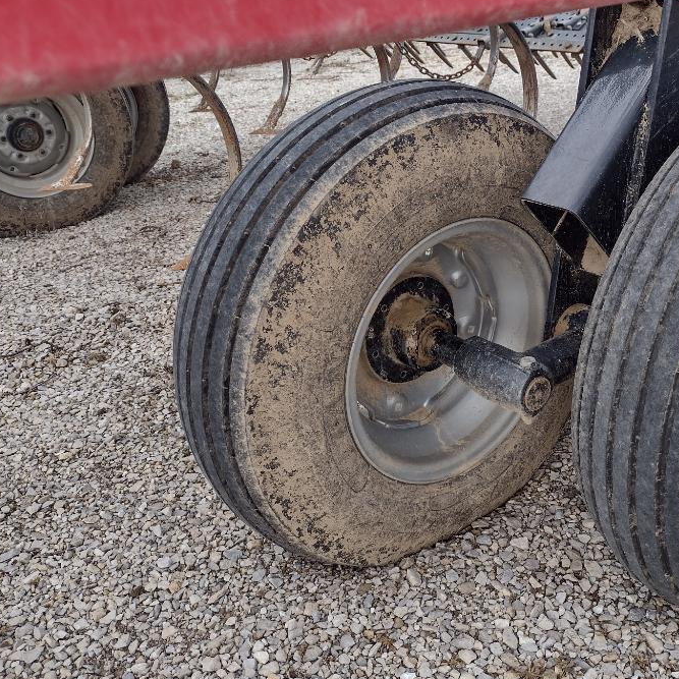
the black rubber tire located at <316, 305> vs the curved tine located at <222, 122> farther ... the curved tine
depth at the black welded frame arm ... 1.61 m
